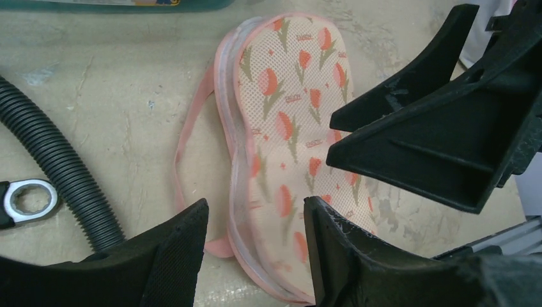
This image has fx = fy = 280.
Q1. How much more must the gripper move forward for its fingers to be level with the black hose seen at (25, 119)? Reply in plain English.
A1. The fingertips would draw even with the black hose seen at (25, 119) after a forward move of 2.9 inches.

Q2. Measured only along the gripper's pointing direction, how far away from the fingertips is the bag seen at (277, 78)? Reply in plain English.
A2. Only counting the approach direction, the bag seen at (277, 78) is forward of the fingertip plane by 6.7 inches.

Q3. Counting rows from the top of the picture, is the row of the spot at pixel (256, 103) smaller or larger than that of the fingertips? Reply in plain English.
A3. The row number is smaller for the spot at pixel (256, 103).

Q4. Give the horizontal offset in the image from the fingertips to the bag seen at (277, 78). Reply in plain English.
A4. To line the gripper up with the bag seen at (277, 78), it needs to move 0.4 inches right.

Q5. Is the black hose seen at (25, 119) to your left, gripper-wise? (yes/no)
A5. Yes.

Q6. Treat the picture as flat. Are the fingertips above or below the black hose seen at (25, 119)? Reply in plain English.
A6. The fingertips appear below the black hose seen at (25, 119) in the picture.

